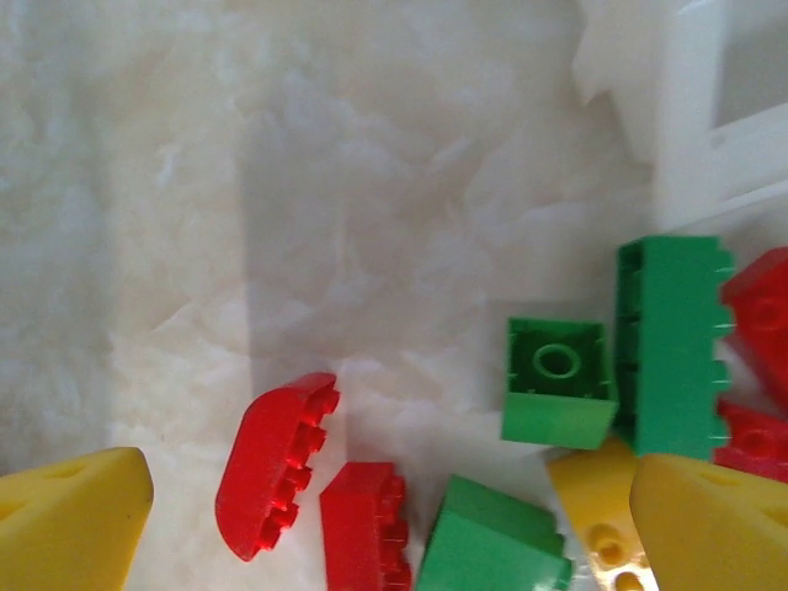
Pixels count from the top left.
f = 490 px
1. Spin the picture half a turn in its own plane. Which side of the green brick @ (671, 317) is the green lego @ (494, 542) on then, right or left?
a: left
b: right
b
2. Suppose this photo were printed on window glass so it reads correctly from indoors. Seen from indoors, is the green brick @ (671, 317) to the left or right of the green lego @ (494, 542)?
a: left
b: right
b
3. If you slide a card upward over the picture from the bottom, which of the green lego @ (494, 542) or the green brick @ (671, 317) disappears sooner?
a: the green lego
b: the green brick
a
